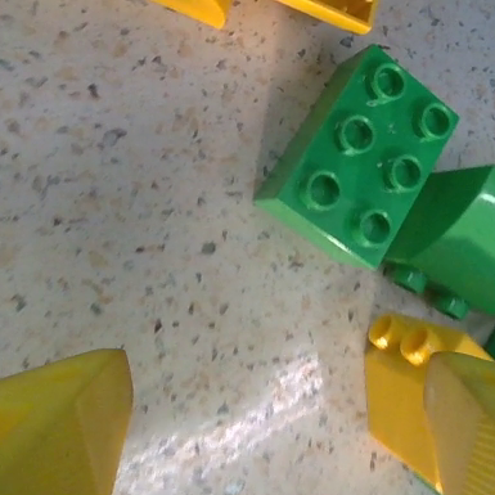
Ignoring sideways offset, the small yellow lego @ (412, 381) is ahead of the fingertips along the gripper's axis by 2 centimetres.
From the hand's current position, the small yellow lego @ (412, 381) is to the right.
